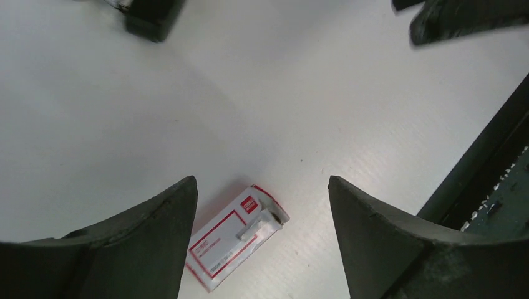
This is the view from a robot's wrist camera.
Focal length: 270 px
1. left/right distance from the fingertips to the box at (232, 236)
0.9 inches to the left.
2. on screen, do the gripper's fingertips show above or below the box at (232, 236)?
Above.
